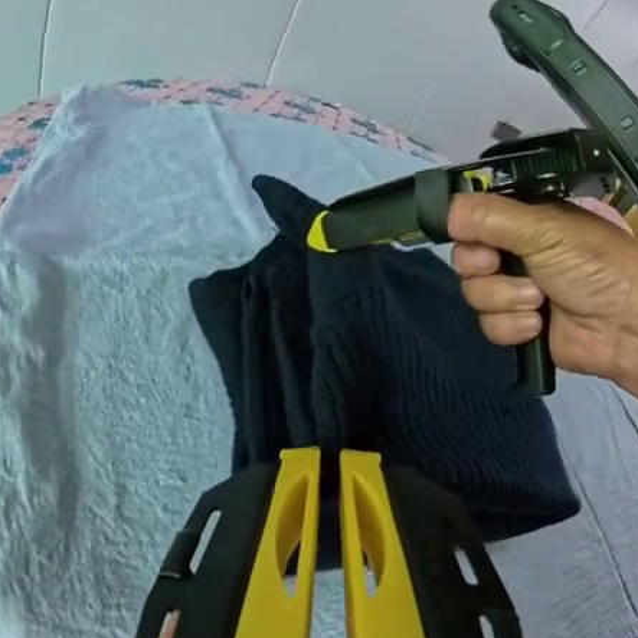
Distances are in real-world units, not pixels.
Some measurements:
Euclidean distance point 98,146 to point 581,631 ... 80.1 centimetres.
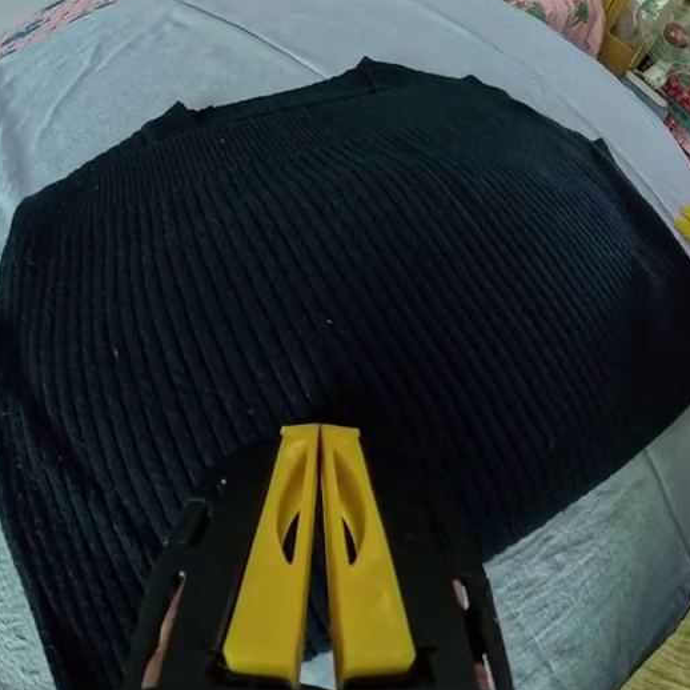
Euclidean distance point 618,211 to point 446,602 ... 34.7 centimetres.
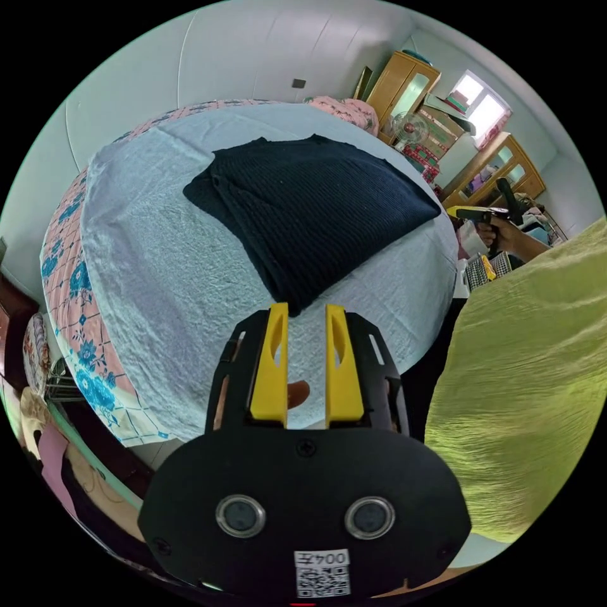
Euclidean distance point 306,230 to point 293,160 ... 19.7 centimetres.
